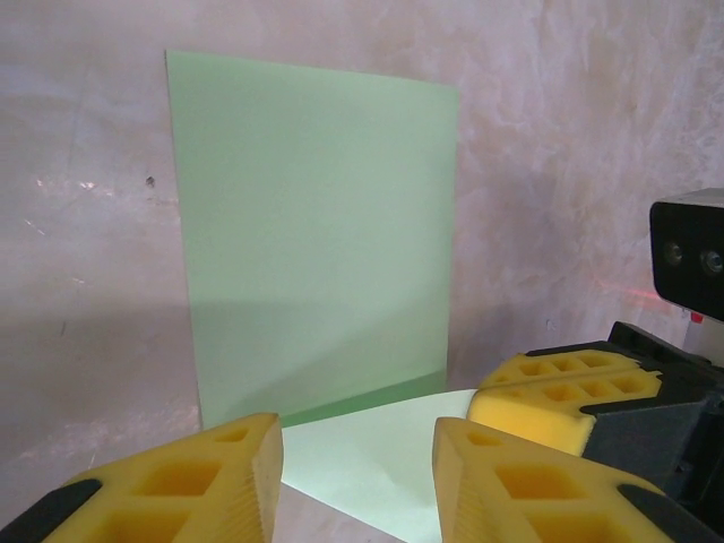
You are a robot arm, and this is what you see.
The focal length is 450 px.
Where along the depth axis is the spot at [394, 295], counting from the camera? 0.163 m.
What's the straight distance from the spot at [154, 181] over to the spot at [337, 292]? 0.065 m.
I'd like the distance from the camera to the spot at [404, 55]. 0.143 m.
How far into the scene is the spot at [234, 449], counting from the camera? 0.074 m.
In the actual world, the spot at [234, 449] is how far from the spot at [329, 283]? 0.073 m.
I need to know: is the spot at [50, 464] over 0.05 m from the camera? Yes.
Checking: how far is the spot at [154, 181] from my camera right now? 0.100 m.
